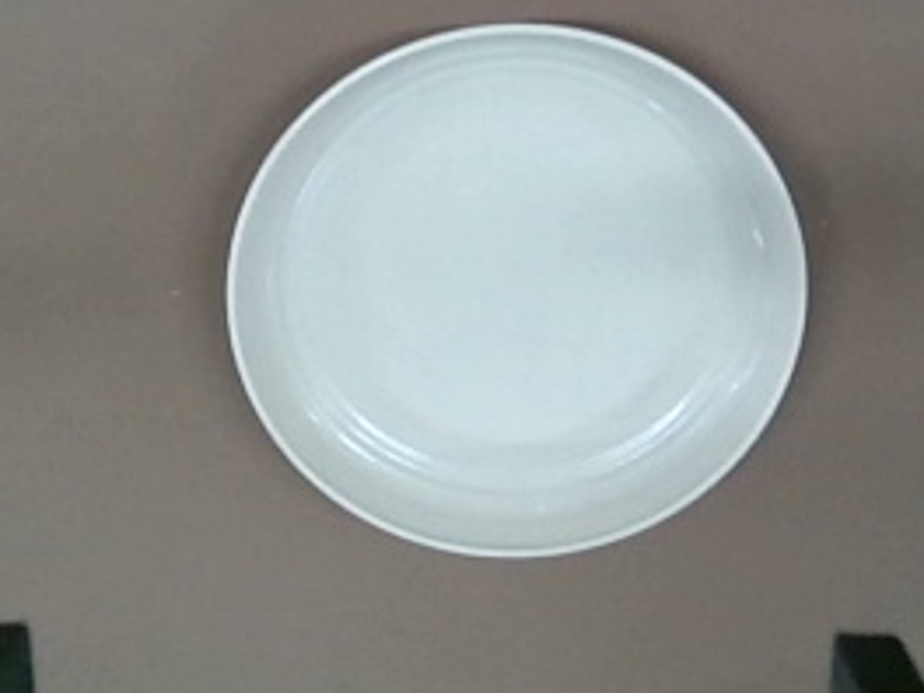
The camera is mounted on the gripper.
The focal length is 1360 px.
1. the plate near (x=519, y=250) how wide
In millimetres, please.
198 millimeters
